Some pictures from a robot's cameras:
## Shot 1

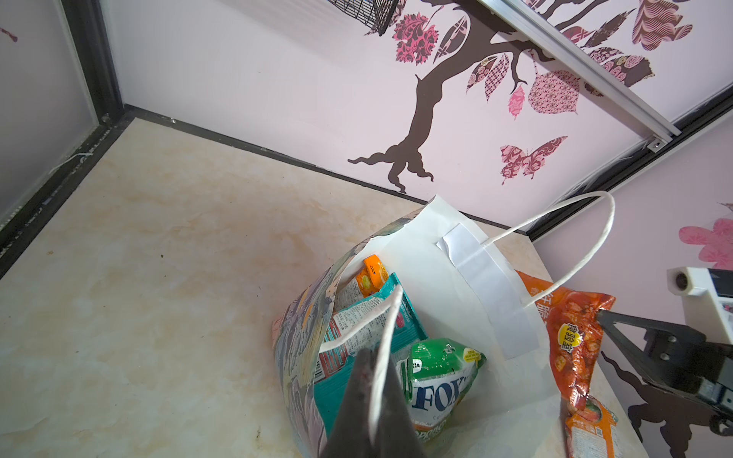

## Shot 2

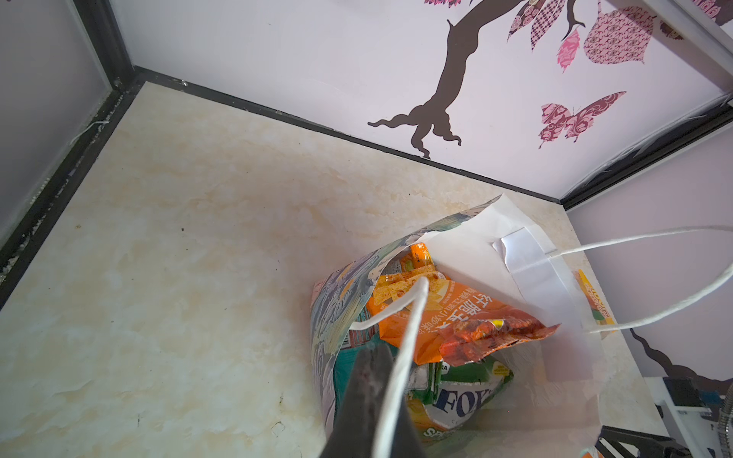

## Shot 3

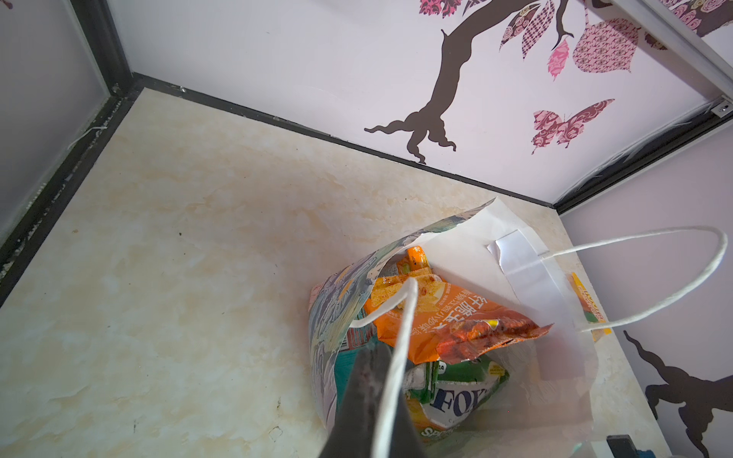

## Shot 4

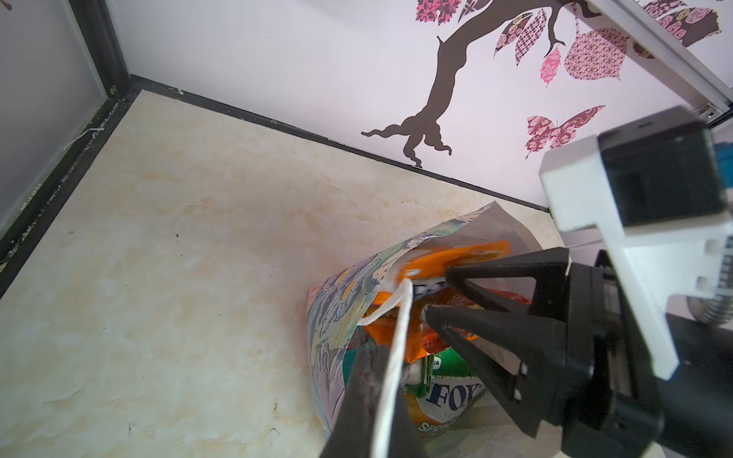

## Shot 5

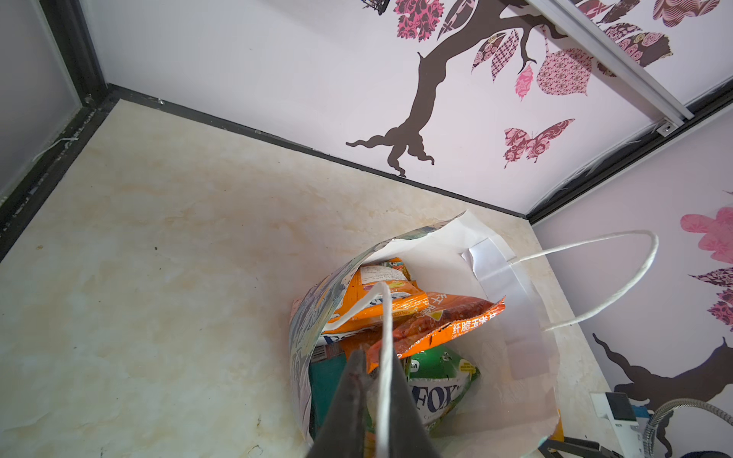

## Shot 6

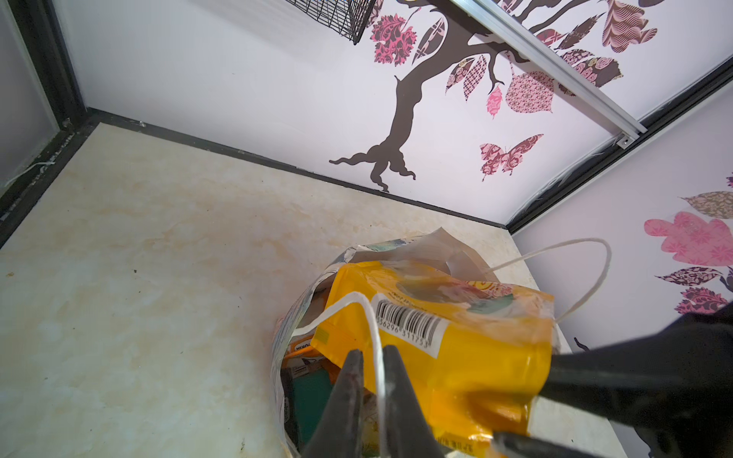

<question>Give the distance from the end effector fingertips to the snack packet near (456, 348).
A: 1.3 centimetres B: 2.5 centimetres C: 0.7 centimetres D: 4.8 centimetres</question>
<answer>D</answer>
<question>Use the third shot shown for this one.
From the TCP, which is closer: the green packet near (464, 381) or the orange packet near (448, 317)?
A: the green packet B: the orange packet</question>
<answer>B</answer>
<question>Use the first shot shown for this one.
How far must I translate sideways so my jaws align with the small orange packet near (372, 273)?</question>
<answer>0.6 centimetres to the right</answer>
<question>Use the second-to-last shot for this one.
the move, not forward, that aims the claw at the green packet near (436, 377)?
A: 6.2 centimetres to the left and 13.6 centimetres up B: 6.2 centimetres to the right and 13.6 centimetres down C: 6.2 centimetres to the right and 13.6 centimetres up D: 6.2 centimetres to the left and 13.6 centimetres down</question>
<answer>B</answer>
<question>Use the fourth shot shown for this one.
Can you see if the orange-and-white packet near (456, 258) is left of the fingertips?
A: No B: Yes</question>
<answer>A</answer>
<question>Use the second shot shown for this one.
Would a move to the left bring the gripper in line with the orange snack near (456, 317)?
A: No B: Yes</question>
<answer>A</answer>
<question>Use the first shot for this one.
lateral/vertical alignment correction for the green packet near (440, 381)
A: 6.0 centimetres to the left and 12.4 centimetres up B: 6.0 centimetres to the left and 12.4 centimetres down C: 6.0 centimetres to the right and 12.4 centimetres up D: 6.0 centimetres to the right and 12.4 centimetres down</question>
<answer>D</answer>
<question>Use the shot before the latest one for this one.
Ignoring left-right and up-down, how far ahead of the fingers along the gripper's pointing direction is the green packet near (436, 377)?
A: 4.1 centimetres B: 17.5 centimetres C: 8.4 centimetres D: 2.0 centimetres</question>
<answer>C</answer>
